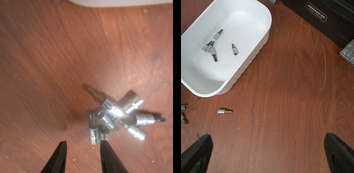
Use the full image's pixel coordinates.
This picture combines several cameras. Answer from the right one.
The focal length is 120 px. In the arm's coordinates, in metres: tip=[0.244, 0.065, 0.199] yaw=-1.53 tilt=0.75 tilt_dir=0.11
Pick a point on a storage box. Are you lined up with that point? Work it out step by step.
Storage box: at (236, 14)
Spot straight below the gripper: (275, 122)
Error right in the image ≈ -0.115 m
Error up in the image ≈ 0.281 m
Image right, in the arm's axes = (cos(yaw), sin(yaw)) = (cos(-1.53), sin(-1.53)) = (0.041, -0.999)
Image up, in the arm's axes = (-sin(yaw), cos(yaw)) = (0.999, 0.041)
Move = error right · image right + error up · image up = -0.115 · (0.041, -0.999) + 0.281 · (0.999, 0.041) = (0.276, 0.126) m
Goal = tip + move = (0.244, 0.065) + (0.276, 0.126) = (0.520, 0.191) m
Distance to move = √(0.276² + 0.126²) = 0.303 m
Lined up (within 0.02 m)? 0.303 ≥ 0.02, so no
